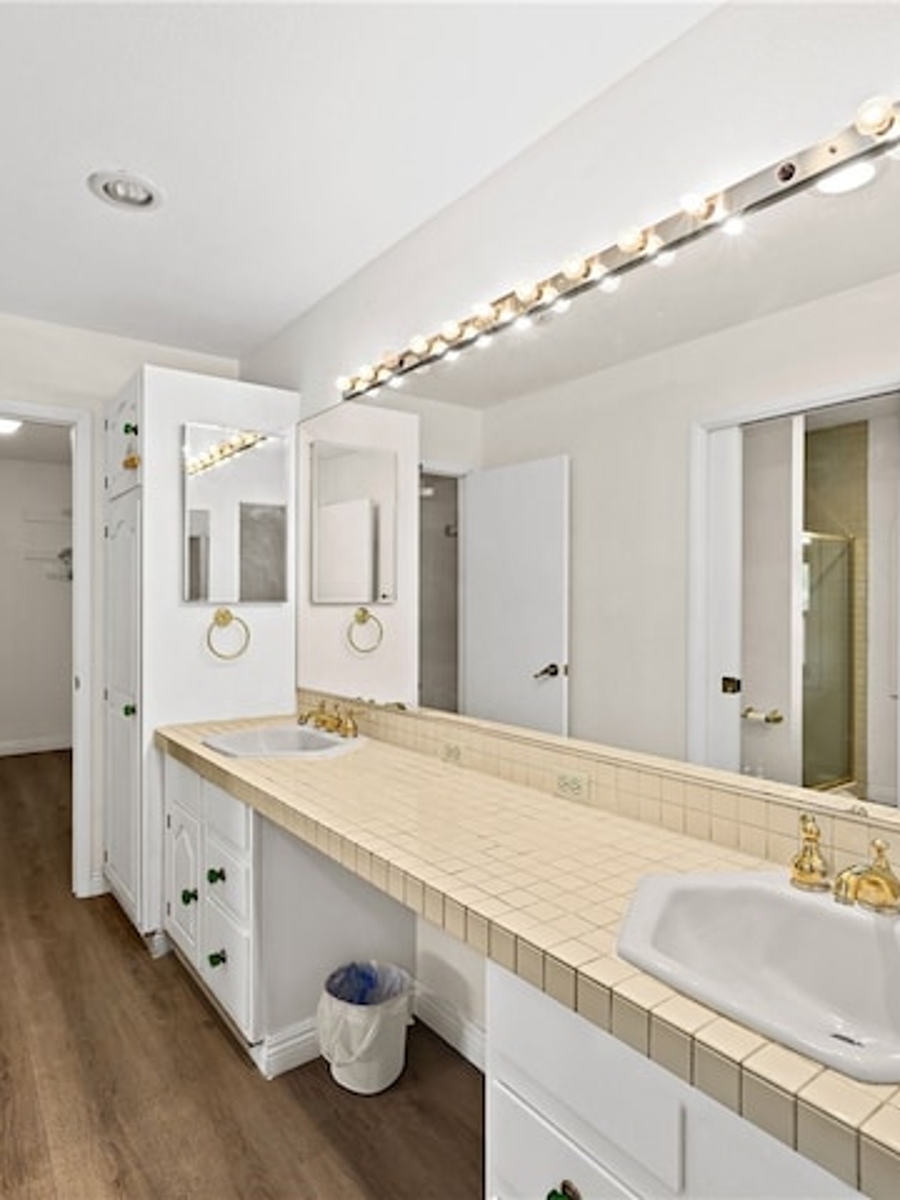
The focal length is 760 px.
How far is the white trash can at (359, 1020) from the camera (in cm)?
190.1
